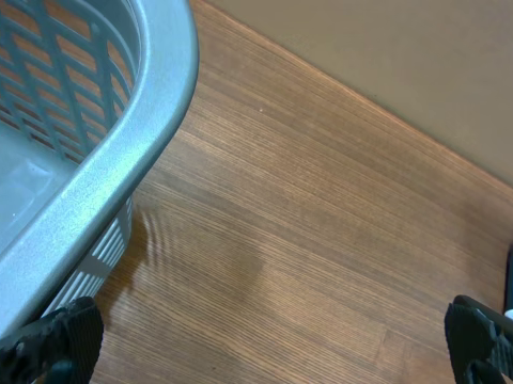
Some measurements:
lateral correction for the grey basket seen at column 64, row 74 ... Left: 13 cm.
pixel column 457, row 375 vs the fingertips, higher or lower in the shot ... Lower.
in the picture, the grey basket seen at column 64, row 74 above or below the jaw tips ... Above.
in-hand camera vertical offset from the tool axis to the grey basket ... Up: 4 cm.
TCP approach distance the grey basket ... 16 cm.
